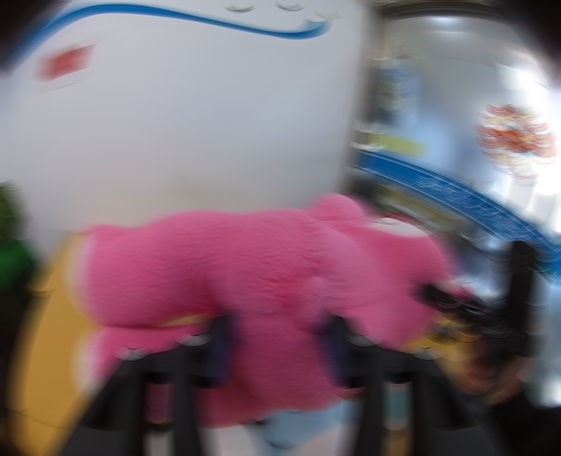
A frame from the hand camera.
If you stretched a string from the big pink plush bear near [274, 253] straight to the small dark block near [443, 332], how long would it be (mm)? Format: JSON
{"value_mm": 647}

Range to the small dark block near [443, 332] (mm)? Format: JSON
{"value_mm": 453}

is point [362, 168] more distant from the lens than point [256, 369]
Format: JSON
{"value": true}

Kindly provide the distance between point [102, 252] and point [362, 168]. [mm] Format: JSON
{"value_mm": 1196}

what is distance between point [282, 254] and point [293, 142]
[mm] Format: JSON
{"value_mm": 904}

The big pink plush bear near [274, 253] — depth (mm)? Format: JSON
{"value_mm": 110}

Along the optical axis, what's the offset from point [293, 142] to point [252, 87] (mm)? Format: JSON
{"value_mm": -194}

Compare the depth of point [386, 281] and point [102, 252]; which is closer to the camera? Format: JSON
{"value": "point [102, 252]"}

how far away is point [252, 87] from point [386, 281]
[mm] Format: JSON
{"value_mm": 862}

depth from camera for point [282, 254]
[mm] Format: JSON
{"value_mm": 110}

